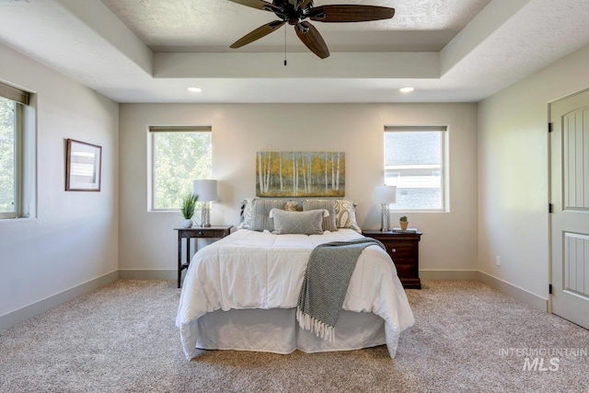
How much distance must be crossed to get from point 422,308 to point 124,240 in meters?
3.87

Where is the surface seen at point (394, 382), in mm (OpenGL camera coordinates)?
(611, -1138, -1782)

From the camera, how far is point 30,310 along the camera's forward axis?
8.93 ft

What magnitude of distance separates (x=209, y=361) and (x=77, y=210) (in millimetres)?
2517

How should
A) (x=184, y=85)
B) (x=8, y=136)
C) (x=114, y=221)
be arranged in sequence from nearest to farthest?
(x=8, y=136), (x=184, y=85), (x=114, y=221)

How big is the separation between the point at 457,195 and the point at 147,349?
401 cm

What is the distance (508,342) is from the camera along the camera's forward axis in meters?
2.26

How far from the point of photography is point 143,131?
4082mm

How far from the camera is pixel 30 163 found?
111 inches

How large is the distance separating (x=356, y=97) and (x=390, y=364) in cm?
304

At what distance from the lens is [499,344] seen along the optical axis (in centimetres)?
223

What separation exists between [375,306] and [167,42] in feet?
10.3

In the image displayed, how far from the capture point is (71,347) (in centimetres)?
220

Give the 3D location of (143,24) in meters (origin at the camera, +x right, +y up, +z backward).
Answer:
(-1.38, 1.57, -2.66)

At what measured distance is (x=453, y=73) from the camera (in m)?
3.04

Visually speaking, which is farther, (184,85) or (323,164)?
(323,164)

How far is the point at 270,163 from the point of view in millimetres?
4035

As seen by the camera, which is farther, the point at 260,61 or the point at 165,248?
the point at 165,248

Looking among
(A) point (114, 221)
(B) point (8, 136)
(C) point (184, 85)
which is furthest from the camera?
(A) point (114, 221)

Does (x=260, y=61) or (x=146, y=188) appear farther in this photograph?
(x=146, y=188)

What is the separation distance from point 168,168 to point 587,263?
4.75 meters

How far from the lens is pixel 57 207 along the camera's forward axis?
3.07 meters

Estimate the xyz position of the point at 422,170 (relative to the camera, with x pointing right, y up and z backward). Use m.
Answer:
(1.83, 0.37, -4.15)
